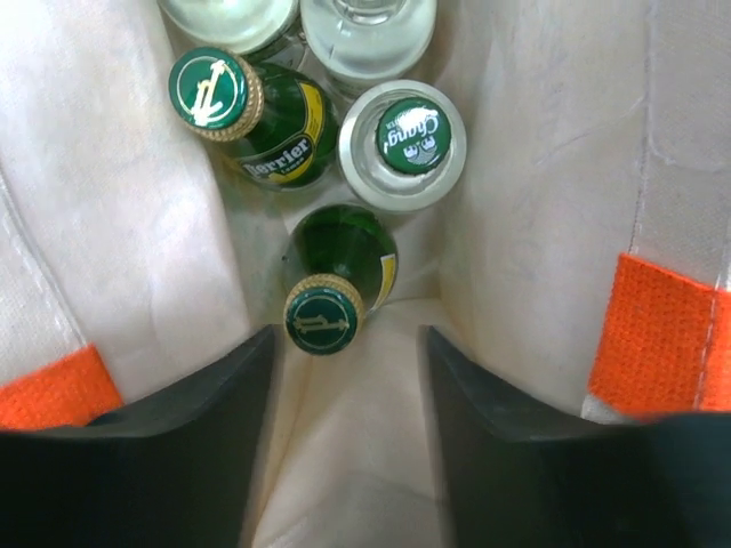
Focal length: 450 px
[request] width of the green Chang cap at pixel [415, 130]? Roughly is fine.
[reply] My estimate is 0.03 m.
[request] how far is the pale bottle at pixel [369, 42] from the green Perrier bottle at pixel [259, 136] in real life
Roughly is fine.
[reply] Close to 0.07 m.
